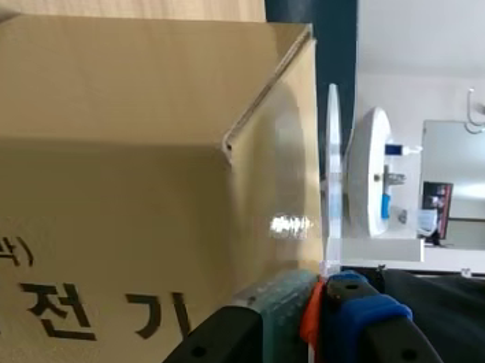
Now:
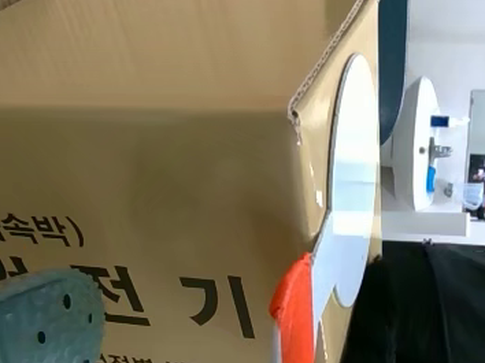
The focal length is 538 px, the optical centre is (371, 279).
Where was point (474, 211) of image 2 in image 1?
[429, 237]
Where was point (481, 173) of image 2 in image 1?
[435, 200]
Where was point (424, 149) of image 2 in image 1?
[378, 177]
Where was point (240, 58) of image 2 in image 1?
[183, 96]
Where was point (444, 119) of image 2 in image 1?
[398, 148]
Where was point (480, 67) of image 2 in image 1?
[432, 99]
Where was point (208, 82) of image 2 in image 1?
[153, 118]
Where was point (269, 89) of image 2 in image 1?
[207, 126]
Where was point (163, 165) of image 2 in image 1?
[110, 191]
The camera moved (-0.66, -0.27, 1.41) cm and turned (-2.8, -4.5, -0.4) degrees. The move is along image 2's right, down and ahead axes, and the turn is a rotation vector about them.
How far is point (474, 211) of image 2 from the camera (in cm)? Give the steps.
In image 1: (429, 237)
Lens distortion: small
Corrected for the turn = (429, 237) rotated by (2.8, 4.5, 0.4) degrees = (473, 210)
Disparity in x = 473 - 474 = -1 px, too small to triangulate
Estimated depth ~ 266.9 cm
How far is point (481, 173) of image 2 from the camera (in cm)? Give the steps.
In image 1: (435, 200)
Lens distortion: small
Corrected for the turn = (435, 200) rotated by (2.8, 4.5, 0.4) degrees = (480, 172)
Disparity in x = 480 - 481 = -1 px, too small to triangulate
Estimated depth ~ 266.4 cm
